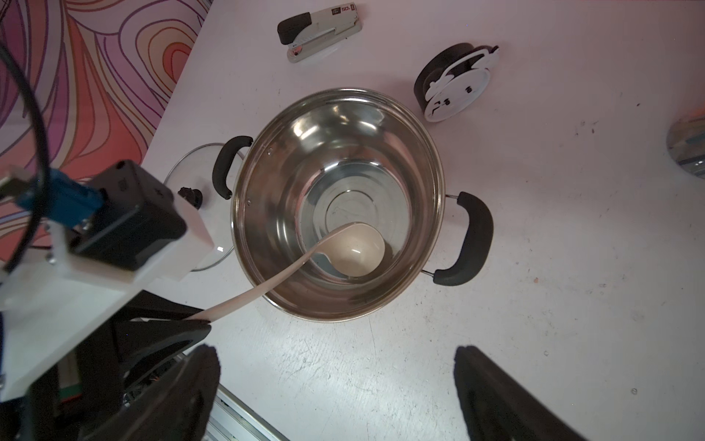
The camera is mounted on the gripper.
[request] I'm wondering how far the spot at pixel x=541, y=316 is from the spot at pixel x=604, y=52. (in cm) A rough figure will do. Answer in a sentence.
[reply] I get 34 centimeters.
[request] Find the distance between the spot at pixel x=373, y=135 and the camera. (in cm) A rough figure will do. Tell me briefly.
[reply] Estimated at 34 centimeters.
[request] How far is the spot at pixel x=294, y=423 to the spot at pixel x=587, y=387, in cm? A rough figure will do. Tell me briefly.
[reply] Approximately 37 centimeters.
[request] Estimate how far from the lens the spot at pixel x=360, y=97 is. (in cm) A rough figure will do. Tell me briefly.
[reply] Looks like 30 centimeters.
